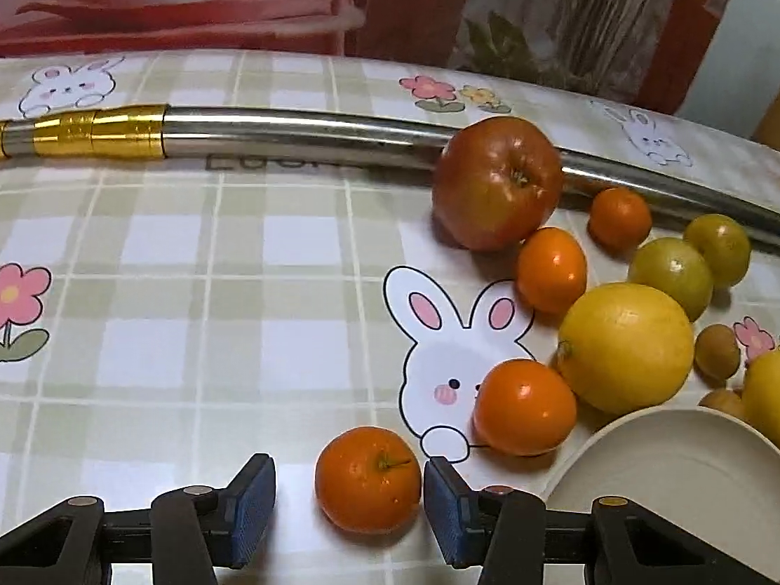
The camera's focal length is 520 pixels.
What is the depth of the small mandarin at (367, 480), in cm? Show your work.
Real span ≈ 3.5 cm
Edge pixels: (367, 426), (367, 536)
Apparent span = 536 - 426 = 110 px
Depth = focal length · real span / apparent span = 520 · 3.5 / 110 = 16.5 cm
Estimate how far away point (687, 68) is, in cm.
55.2
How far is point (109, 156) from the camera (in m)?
0.250
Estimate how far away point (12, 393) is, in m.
0.176
